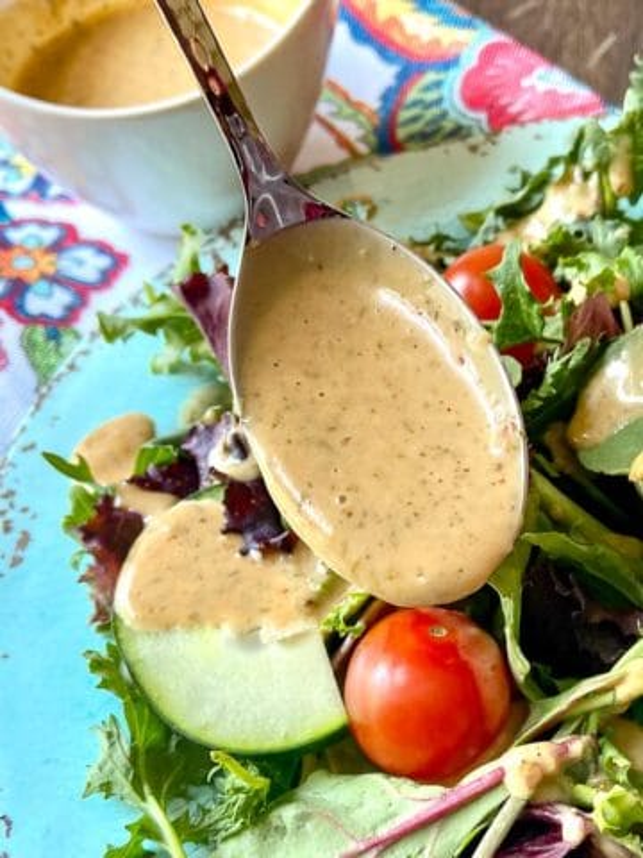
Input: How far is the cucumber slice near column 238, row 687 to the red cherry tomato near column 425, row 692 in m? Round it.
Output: 0.04 m.
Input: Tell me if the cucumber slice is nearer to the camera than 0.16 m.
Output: Nope.
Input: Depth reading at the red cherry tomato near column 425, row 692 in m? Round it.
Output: 0.33 m.
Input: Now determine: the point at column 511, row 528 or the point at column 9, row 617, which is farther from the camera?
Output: The point at column 9, row 617.
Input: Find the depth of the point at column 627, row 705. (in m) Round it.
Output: 0.33 m.
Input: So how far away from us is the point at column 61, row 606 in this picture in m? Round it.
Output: 0.38 m.
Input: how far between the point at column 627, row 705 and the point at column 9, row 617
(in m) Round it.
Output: 0.12 m.
